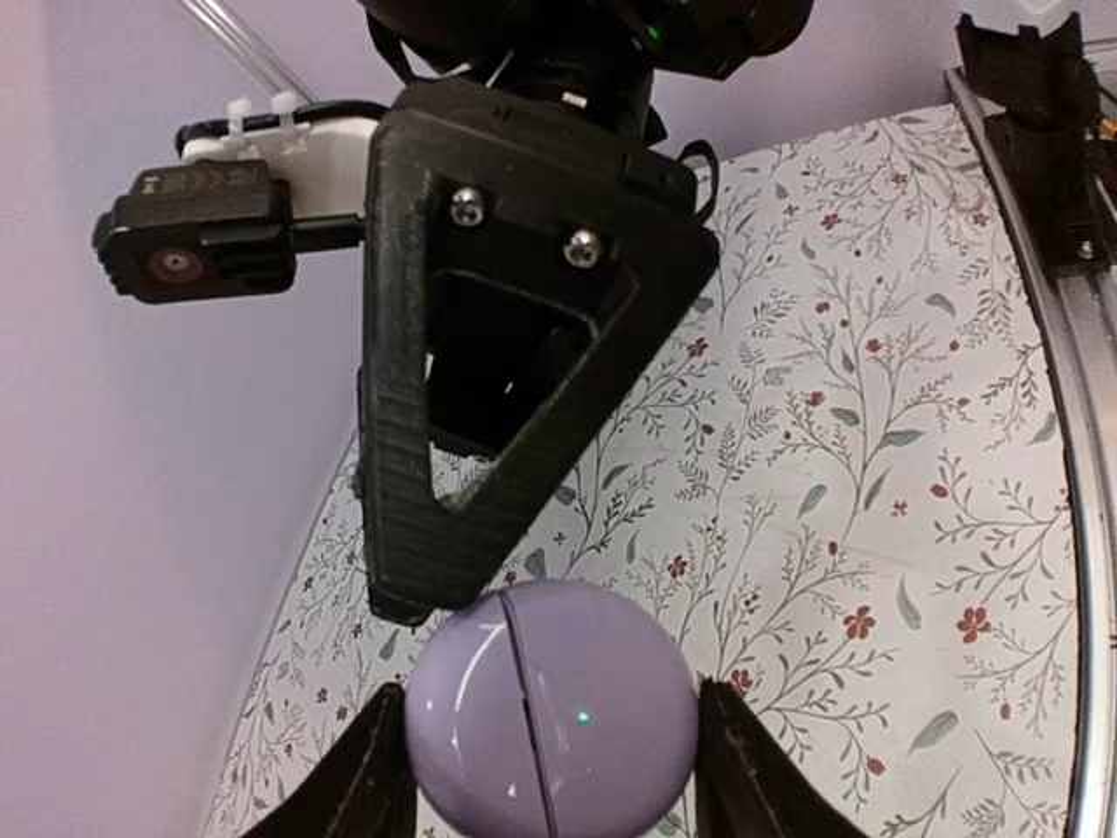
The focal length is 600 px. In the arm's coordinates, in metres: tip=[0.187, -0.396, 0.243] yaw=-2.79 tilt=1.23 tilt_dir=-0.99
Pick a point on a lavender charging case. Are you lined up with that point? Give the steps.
Lavender charging case: pixel (552, 697)
Spot straight below the gripper: (555, 712)
Error right in the picture ≈ 0.008 m
Error up in the picture ≈ -0.001 m
Picture right, in the arm's axes = (cos(yaw), sin(yaw)) = (cos(-2.79), sin(-2.79)) = (-0.939, -0.344)
Picture up, in the arm's axes = (-sin(yaw), cos(yaw)) = (0.344, -0.939)
Move = error right * picture right + error up * picture up = 0.008 * (-0.939, -0.344) + (-0.001) * (0.344, -0.939) = (-0.008, -0.002) m
Goal = tip + move = (0.187, -0.396) + (-0.008, -0.002) = (0.179, -0.398) m
Distance to move = sqrt((-0.008)^2 + (-0.002)^2) = 0.008 m
Lined up (within 0.02 m)? 0.008 < 0.02, so yes
